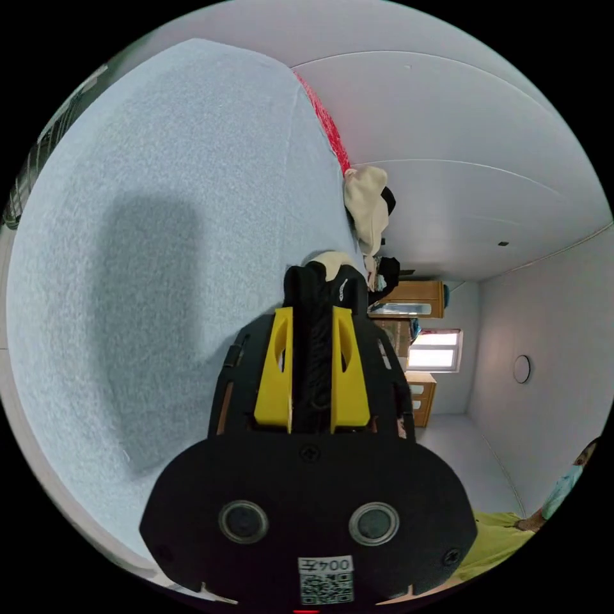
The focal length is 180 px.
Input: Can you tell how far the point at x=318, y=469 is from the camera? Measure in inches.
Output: Roughly 1.6 inches from the viewpoint.
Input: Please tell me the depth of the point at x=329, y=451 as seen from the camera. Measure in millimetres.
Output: About 45 millimetres from the camera.
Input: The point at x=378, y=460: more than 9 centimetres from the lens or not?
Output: No.
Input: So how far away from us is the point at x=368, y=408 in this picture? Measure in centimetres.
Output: About 6.4 centimetres from the camera.
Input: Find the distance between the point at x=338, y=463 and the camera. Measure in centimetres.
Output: I'd estimate 4.2 centimetres.
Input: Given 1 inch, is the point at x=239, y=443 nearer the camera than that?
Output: No.
